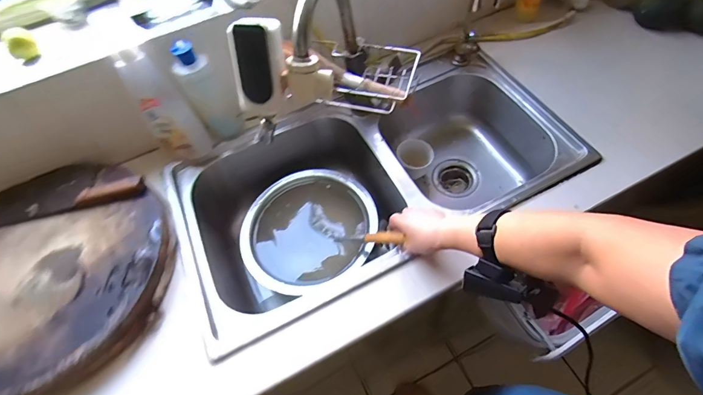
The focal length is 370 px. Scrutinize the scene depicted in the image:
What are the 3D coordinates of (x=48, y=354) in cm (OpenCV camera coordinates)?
(-42.8, 22.1, 54.6)

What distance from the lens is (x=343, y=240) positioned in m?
0.77

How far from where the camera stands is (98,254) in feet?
2.08

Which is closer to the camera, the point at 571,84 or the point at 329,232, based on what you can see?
the point at 329,232

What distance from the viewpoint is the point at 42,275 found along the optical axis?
24.78 inches

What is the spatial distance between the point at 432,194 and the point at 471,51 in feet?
1.10

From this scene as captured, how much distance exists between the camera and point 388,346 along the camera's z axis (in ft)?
4.03

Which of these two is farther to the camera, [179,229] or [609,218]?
[179,229]

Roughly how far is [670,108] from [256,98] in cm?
101.3

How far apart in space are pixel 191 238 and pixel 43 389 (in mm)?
278

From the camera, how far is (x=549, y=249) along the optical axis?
14.45 inches

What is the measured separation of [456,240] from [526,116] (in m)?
0.45

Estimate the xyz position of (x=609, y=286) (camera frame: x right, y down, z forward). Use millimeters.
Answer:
(219, 75, 306)

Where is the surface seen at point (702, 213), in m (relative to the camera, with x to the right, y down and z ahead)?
(0.946, 0.043, 0.957)

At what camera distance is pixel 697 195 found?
3.056ft

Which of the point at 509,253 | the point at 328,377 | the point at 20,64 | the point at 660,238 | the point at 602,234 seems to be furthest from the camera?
the point at 328,377

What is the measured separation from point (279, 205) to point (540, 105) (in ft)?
1.95

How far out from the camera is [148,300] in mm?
603

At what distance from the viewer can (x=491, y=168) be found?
0.88m

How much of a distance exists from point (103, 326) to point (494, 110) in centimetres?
85.2

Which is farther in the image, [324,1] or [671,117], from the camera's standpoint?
[671,117]

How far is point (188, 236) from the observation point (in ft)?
2.26

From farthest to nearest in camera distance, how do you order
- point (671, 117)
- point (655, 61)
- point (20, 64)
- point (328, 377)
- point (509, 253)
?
point (328, 377)
point (671, 117)
point (655, 61)
point (20, 64)
point (509, 253)
